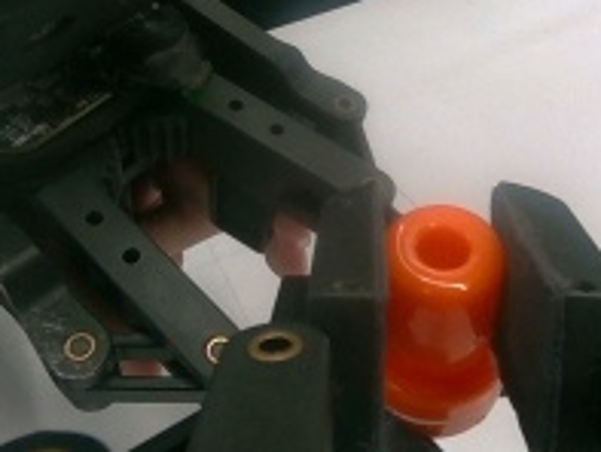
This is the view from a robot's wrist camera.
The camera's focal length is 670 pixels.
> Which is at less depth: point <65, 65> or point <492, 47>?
Point <65, 65>.
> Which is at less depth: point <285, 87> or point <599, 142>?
Point <285, 87>.
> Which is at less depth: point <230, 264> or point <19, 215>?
Point <19, 215>.
